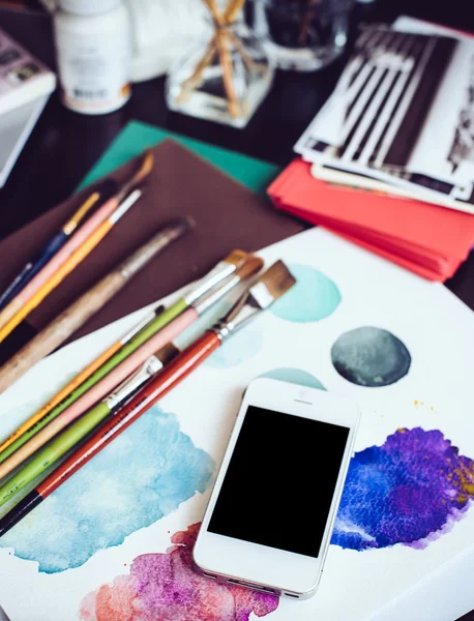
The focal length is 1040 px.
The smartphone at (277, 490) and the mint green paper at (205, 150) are 29.0 centimetres apart.
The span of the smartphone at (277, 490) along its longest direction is 11.8 centimetres.
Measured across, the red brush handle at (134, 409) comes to 1.0 centimetres.
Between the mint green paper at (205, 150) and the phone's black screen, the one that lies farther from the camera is the mint green paper.
